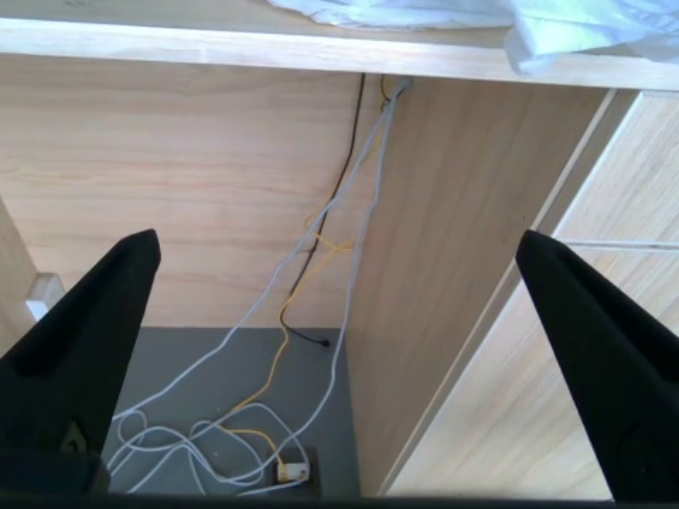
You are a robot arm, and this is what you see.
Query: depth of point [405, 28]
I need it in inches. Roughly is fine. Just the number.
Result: 11
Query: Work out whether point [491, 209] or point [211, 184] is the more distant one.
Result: point [211, 184]
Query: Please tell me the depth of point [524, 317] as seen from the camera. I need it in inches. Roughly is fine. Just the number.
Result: 19
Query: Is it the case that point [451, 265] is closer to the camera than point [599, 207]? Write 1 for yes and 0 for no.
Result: 0
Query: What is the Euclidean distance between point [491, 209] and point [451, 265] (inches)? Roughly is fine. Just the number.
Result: 4
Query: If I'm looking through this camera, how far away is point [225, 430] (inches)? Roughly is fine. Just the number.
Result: 41
